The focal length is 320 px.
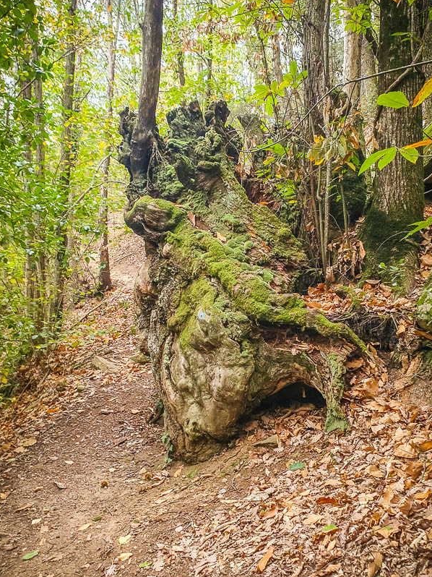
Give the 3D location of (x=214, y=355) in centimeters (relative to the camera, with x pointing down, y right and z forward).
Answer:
(85, -2, 405)

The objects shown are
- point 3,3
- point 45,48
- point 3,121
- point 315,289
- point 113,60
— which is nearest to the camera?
point 3,3

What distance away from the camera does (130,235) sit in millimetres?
17264

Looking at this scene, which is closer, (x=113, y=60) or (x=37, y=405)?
(x=37, y=405)

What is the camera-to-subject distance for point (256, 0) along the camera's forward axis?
177 inches

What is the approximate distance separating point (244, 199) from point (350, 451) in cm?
440

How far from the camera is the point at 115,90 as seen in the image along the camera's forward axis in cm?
1313

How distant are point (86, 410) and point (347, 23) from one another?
27.2ft

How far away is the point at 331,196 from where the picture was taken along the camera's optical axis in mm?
5875

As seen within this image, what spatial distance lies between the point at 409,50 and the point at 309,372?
4.46 m

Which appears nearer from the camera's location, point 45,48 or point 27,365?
point 45,48

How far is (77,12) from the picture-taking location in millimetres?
7857

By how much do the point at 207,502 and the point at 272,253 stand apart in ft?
12.1

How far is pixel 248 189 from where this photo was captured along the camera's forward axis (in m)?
6.58

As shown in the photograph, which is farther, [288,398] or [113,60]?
[113,60]

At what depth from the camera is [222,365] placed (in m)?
3.90

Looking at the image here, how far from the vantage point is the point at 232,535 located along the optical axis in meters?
2.68

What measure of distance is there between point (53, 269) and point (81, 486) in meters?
5.15

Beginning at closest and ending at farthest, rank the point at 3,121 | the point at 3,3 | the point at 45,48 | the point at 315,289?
the point at 3,3 < the point at 45,48 < the point at 315,289 < the point at 3,121

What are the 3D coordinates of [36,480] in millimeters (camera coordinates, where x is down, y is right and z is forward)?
(2859, -2672, 4747)

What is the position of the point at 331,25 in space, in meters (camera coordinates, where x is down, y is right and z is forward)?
(-8.56, 3.79, 10.59)

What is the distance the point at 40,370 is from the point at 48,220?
11.7ft

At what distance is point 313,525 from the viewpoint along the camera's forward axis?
239 centimetres
